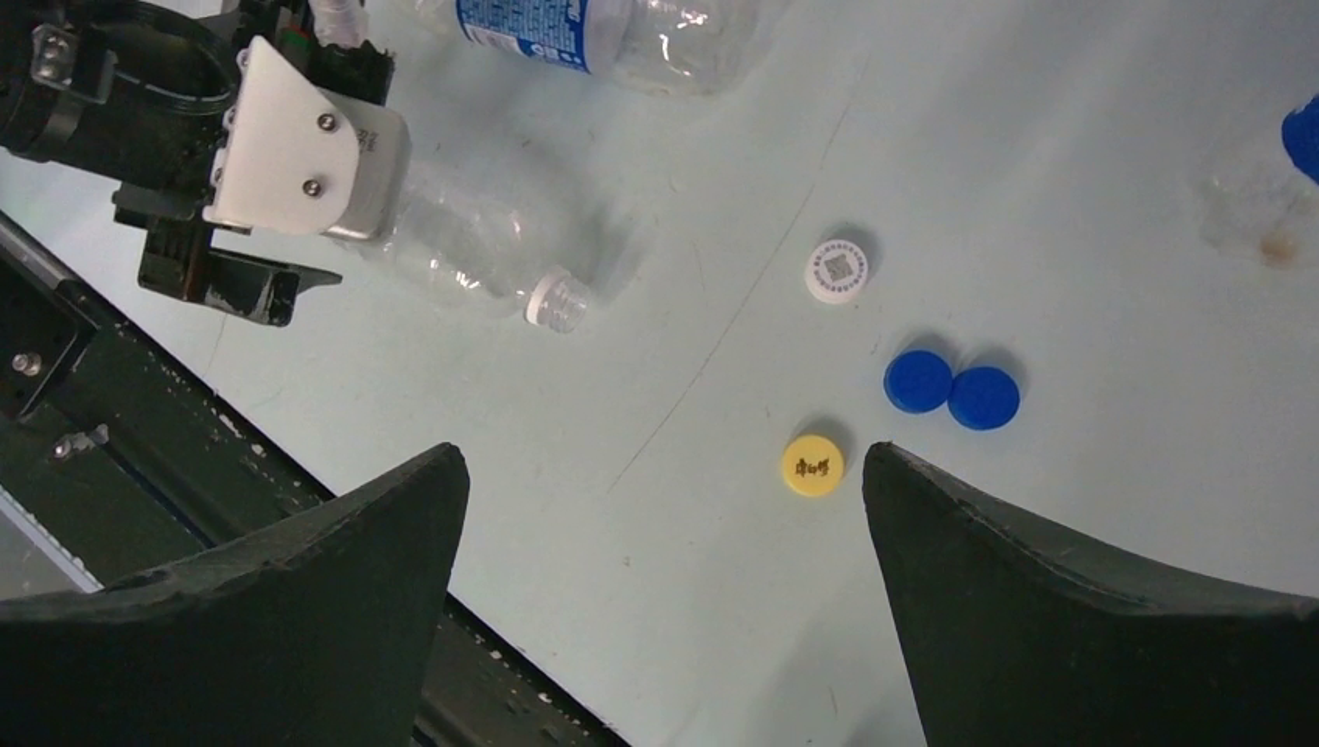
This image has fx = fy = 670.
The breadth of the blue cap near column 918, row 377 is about 30mm.
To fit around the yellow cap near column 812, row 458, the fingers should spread 29mm.
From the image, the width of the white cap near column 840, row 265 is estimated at 30mm.
